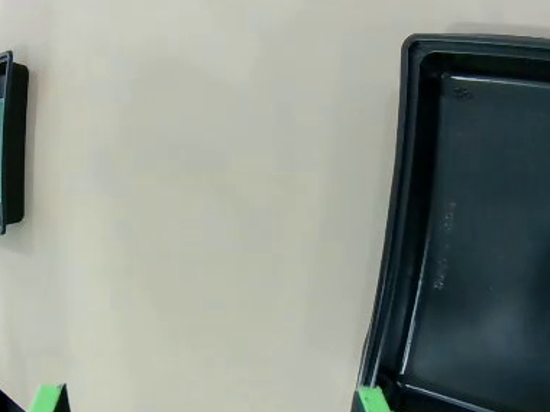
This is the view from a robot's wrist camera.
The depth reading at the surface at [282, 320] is 31 cm.
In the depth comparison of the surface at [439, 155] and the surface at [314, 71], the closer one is the surface at [439, 155].
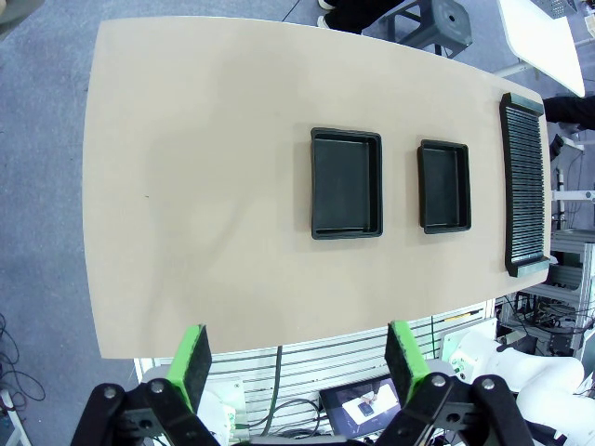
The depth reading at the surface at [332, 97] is 58 cm.
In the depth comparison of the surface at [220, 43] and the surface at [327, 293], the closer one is the surface at [220, 43].
